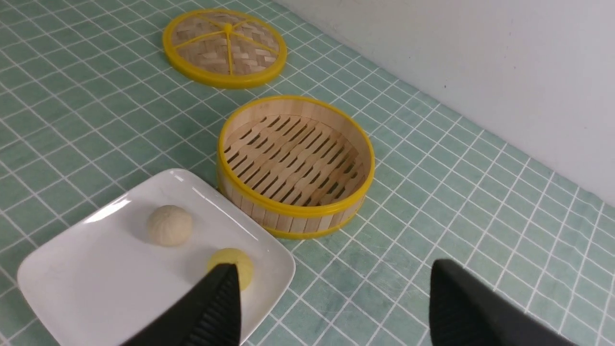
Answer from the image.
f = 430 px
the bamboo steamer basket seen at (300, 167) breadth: 227 mm
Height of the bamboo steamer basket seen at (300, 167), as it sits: 65 mm
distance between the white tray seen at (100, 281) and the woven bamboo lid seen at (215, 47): 460 mm
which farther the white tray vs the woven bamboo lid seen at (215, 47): The woven bamboo lid
